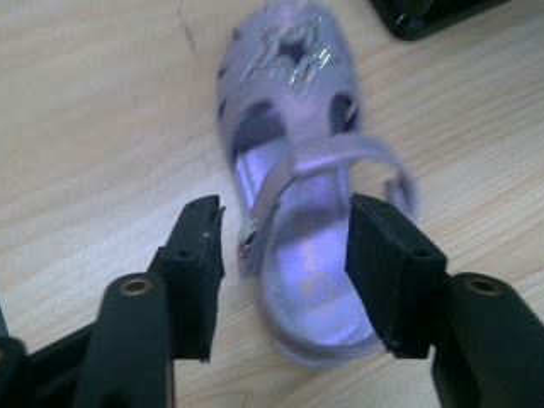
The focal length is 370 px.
Camera-to-spot at pixel (529, 102) range (cm)? Format: JSON

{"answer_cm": 21.4}

The spot at pixel (16, 102) and the spot at pixel (419, 109): distance (cm)? Format: JSON

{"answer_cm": 23.5}

For this image, determine the depth of the spot at pixel (162, 276). In cm, please. Format: JSON

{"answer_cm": 7.3}

Tell me if the spot at pixel (427, 221) is nearer to the camera than 9.7 cm. Format: JSON

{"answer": false}

Estimate the distance from the camera to the spot at pixel (419, 109). In cm, please. Format: JSON

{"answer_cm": 21.2}

I'd like the distance from the camera to the spot at pixel (16, 102). In cm, please. Format: JSON

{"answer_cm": 20.9}

Where along the depth axis is the spot at pixel (104, 106), counting from the camera (cm)? Format: JSON

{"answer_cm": 20.9}

Depth estimate for the spot at pixel (55, 272), please. In cm, please. Format: JSON

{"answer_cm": 18.7}

